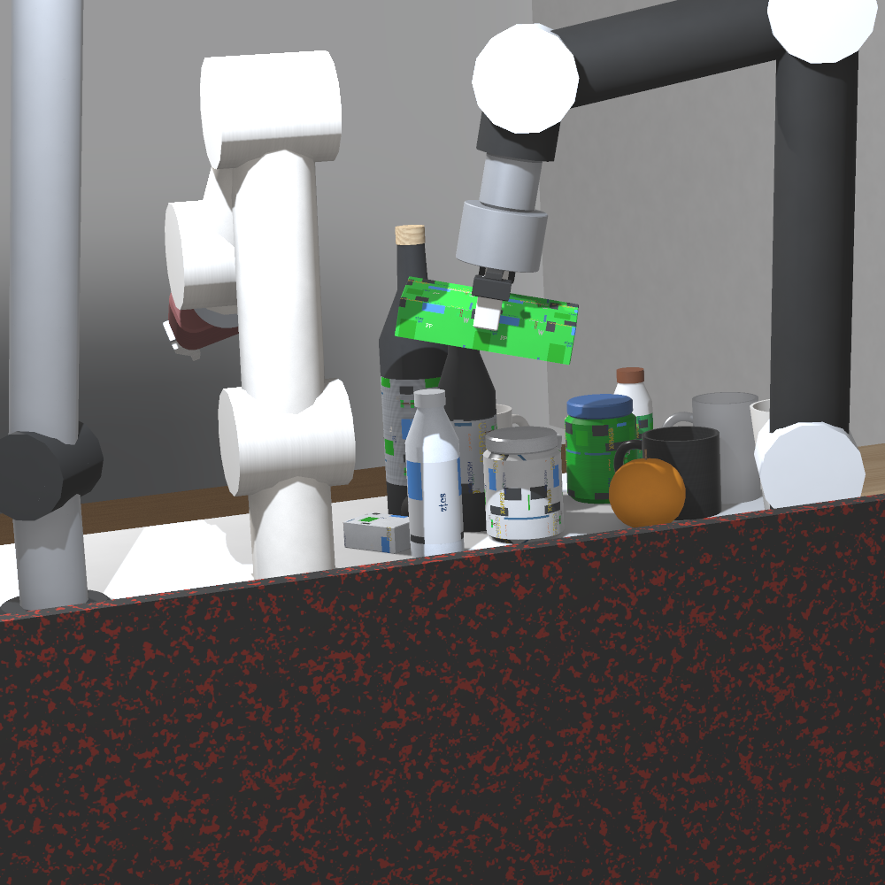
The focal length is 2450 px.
the mug at (689, 462) distance to camera: 245 centimeters.
pixel (42, 519) depth: 208 centimeters.
nearer item, pixel (594, 151) vs the jar at (523, 485): The jar at (523, 485).
